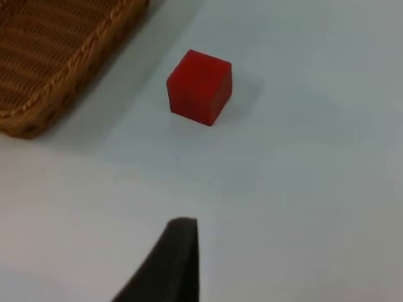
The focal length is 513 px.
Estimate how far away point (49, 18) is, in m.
0.617
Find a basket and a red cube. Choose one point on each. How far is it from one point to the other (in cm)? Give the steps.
Basket: pixel (2, 117), depth ≈ 45.6 cm
Red cube: pixel (198, 86), depth ≈ 49.6 cm
Offset in the image plane ≈ 17.3 cm
Depth offset = 49.6 - 45.6 = 4.0 cm
Distance = √(offset in the image plane² + depth offset²) = √(17.3² + 4.0²) = 17.8 cm
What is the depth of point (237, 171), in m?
0.492
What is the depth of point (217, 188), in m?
0.481
